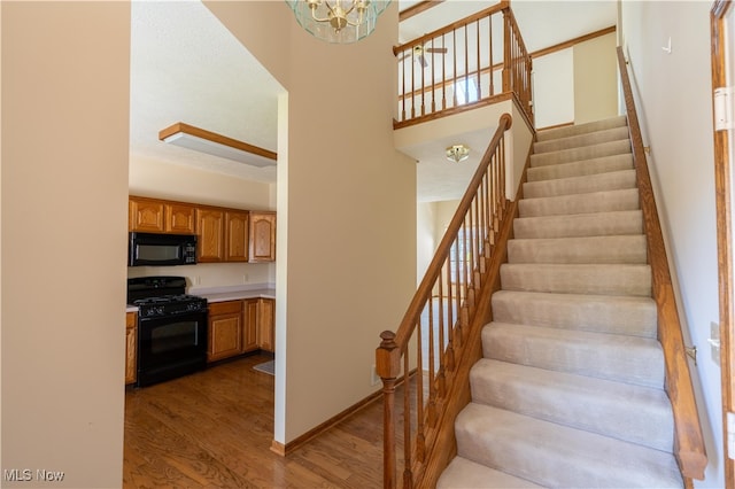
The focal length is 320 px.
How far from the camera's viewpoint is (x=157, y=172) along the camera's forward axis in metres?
3.97

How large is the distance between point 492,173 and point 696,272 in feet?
4.86

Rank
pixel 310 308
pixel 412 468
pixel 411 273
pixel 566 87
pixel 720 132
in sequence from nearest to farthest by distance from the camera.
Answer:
pixel 720 132 → pixel 412 468 → pixel 310 308 → pixel 411 273 → pixel 566 87

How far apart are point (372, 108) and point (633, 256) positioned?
8.10ft

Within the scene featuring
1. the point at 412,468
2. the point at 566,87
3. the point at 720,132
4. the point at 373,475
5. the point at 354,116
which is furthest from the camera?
the point at 566,87

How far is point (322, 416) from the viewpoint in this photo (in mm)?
2506

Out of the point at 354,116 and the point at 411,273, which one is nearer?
the point at 354,116

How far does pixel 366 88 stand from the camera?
311 centimetres

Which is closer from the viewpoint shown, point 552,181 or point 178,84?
point 178,84

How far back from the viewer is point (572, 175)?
3195 mm

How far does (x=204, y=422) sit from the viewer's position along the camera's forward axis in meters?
2.67

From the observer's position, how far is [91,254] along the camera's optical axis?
842mm

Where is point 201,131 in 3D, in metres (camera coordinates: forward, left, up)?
(2.91, 1.49, 1.02)

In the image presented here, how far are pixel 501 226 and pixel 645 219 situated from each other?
936 mm

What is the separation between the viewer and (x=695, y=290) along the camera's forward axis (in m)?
1.45

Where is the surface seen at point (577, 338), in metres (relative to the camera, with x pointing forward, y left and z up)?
(1.85, -1.20, -0.54)

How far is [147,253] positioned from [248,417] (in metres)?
2.23

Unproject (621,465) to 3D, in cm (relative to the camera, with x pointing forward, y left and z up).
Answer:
(137, -108, -94)

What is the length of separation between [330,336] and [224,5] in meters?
2.21

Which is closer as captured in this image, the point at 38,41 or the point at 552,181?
the point at 38,41

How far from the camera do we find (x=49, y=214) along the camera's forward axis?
755mm

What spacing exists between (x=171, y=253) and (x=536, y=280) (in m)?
3.88

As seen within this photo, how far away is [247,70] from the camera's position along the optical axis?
2.00 meters
